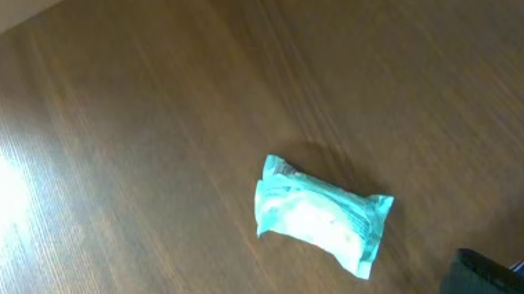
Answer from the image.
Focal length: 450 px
Would the gripper have to move left or right to meet the teal packet?
right
The teal packet: how far in front of the fingers, along the direction the hand points? Use metres.
0.244 meters
